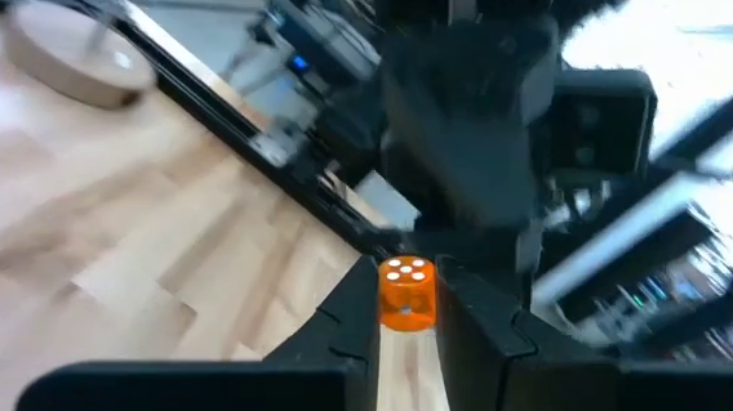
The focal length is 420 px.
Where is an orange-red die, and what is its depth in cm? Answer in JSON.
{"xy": [407, 271], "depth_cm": 9.7}
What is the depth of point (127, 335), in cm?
29.9
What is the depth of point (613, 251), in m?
3.814
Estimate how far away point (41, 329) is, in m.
0.263
